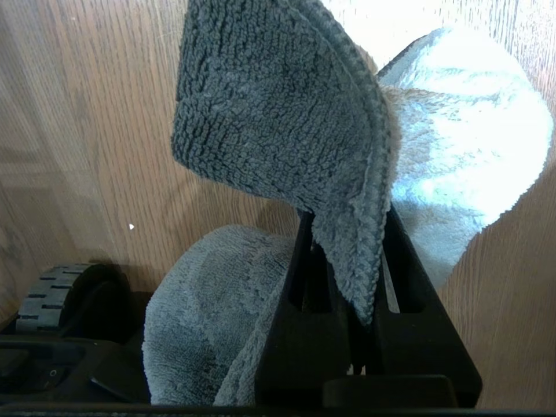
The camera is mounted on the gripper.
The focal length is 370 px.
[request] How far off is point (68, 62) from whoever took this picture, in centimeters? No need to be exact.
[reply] roughly 47 centimeters
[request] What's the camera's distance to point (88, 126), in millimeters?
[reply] roughly 498 millimeters
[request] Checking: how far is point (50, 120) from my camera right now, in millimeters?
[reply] roughly 501 millimeters
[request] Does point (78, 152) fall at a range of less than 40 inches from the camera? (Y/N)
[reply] Y
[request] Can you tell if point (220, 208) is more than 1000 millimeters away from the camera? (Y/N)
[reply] N
